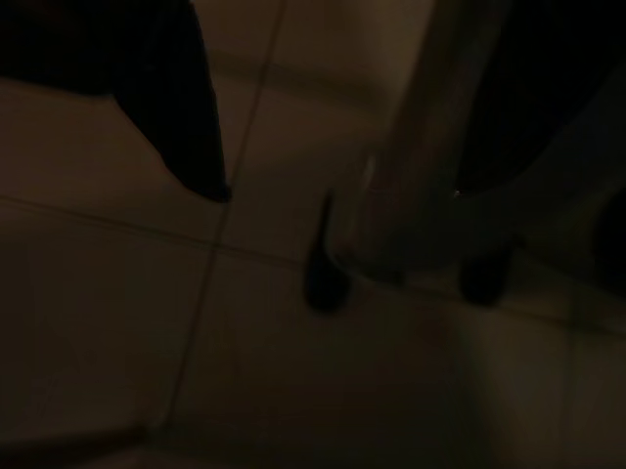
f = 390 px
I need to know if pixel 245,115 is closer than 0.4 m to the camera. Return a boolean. false
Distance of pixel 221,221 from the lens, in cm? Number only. 57.1
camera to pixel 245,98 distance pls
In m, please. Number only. 0.593
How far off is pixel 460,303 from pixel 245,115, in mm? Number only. 427
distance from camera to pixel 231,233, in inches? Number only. 22.4
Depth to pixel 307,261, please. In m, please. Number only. 0.570
